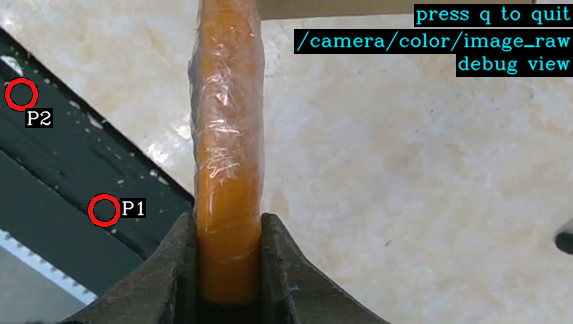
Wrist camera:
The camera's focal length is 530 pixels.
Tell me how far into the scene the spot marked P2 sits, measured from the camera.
34.8 cm
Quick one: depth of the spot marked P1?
39.8 cm
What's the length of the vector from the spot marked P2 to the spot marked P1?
10.6 cm
